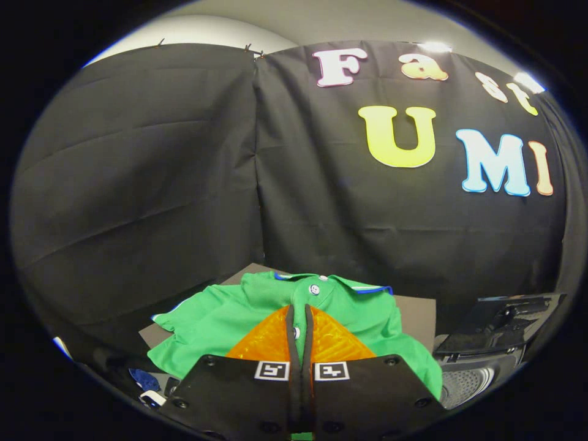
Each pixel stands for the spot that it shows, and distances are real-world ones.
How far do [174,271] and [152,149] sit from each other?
1.663 feet

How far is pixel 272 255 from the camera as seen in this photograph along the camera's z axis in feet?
3.109

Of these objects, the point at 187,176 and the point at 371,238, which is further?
the point at 371,238

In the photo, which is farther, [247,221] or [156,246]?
[247,221]

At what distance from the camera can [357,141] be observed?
2.438ft

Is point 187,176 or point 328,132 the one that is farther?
point 328,132

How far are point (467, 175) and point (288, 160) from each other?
76.1 cm

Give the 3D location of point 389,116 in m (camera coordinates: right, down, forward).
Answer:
(0.392, -0.510, 0.669)

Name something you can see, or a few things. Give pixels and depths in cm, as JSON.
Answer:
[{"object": "creased black cloth wall", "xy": [163, 177], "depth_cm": 56.7}]

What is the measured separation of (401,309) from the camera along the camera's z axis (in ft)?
0.820

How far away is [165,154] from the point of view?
552 millimetres

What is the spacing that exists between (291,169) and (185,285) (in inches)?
27.26

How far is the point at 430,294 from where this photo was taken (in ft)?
2.296

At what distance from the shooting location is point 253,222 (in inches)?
33.78

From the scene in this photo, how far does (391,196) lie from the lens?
733mm

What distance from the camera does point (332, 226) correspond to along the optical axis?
86.1 cm

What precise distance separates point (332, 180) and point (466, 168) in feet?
1.930

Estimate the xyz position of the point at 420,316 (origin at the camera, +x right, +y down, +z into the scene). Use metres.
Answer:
(0.188, 0.164, 0.222)
